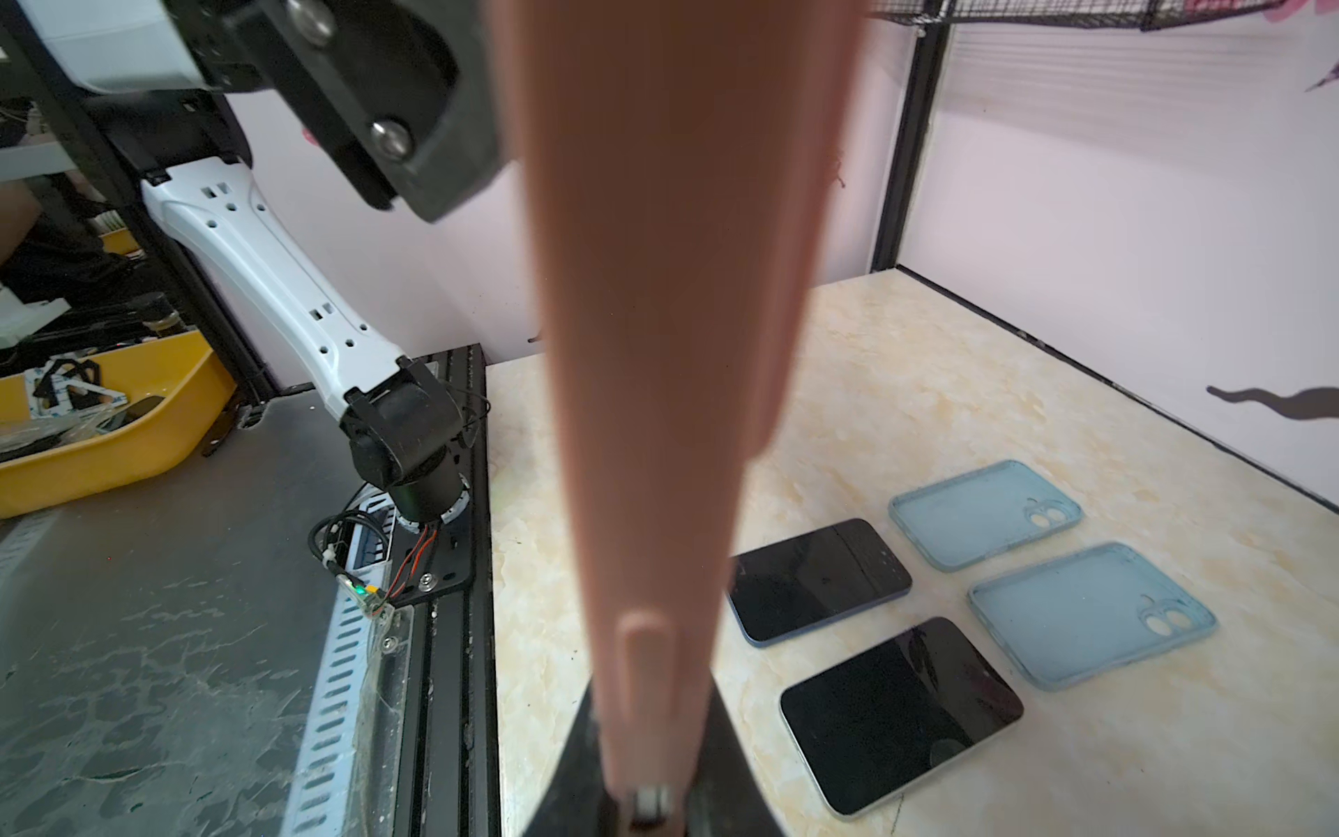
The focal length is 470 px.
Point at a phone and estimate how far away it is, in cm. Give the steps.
Pixel: (886, 716)
Opposite edges: (805, 760), (989, 665)
Size in pixels = sqrt((989 - 805)**2 + (760 - 665)**2) = 207 px
Actual size ~ 14.4 cm
Distance = focal length * actual size / size in pixels = 470 * 14.4 / 207 = 32.7 cm
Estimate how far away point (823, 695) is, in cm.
32.1
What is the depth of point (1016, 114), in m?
0.618
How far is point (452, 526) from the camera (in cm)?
45.4
